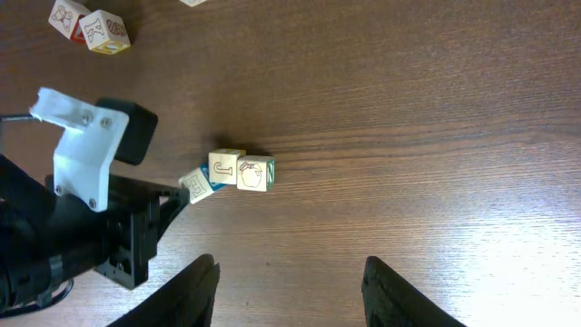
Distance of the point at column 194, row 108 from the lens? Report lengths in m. 0.322m.
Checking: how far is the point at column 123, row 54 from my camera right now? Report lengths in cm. 33.1cm.
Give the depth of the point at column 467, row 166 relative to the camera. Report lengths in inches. 10.6in.
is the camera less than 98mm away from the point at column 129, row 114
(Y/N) N.
